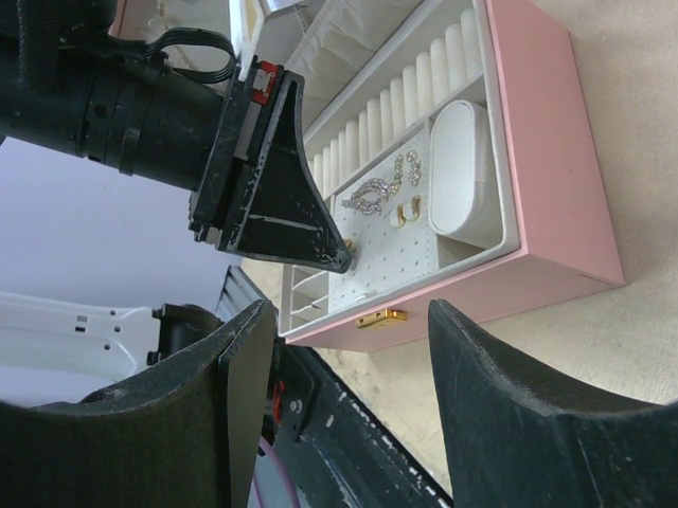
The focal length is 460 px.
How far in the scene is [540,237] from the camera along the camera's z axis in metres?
0.192

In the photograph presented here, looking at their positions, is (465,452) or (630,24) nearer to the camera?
(465,452)

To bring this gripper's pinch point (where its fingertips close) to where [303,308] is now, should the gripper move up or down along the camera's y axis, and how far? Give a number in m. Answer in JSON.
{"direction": "down", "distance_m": 0.024}

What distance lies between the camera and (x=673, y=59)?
0.226 metres

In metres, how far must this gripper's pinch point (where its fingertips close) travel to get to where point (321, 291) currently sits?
0.199

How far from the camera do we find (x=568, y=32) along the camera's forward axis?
28.5 cm

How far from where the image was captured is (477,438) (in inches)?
3.48

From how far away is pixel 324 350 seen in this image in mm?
466

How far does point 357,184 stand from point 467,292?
0.419ft

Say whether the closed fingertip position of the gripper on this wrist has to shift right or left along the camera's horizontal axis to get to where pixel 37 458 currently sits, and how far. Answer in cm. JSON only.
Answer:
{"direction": "left", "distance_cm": 3.3}

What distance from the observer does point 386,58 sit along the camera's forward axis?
31.2 cm

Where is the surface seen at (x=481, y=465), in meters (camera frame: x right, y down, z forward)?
(0.027, 0.041, 0.086)

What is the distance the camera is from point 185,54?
34.9cm

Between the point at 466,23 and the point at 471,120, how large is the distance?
0.085 m

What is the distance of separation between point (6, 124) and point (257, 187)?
11.5 cm

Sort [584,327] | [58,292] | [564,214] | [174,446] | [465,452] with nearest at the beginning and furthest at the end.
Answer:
1. [174,446]
2. [465,452]
3. [564,214]
4. [584,327]
5. [58,292]

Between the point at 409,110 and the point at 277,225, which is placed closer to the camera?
the point at 277,225

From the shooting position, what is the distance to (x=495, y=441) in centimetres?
7.7

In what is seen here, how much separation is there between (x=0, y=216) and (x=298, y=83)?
1.922 feet

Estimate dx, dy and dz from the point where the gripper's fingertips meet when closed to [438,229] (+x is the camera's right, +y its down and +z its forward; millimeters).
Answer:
(45, -30, 74)

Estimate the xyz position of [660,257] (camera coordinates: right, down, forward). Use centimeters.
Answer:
(15.3, 0.2, 21.1)

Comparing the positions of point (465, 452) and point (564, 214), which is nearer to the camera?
point (465, 452)

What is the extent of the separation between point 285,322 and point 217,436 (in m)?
0.277

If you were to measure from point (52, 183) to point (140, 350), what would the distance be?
1.157 feet

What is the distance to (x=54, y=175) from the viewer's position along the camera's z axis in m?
0.640

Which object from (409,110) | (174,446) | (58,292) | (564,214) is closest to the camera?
(174,446)

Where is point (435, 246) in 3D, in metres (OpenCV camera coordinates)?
(0.050, -0.004, 0.235)
